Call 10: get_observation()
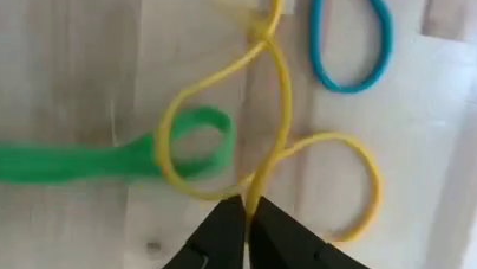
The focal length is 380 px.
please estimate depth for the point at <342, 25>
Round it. 12 cm.
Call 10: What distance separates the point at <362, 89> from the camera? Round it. 12 cm.
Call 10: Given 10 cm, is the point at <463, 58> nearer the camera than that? Nope.
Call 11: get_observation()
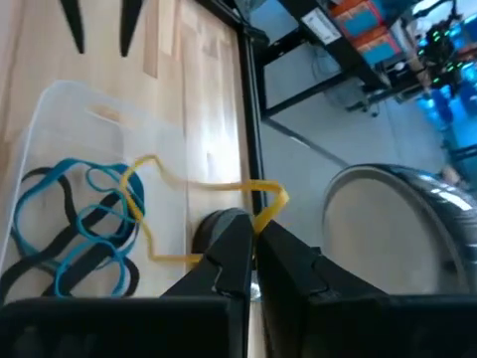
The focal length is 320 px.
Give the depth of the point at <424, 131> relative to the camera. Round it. 445 cm.
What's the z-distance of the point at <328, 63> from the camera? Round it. 332 cm.
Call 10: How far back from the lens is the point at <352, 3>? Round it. 12 cm.
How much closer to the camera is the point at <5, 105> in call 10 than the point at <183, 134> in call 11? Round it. 35 cm.
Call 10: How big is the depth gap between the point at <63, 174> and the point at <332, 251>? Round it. 3 cm.
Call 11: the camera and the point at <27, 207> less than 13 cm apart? Nope.
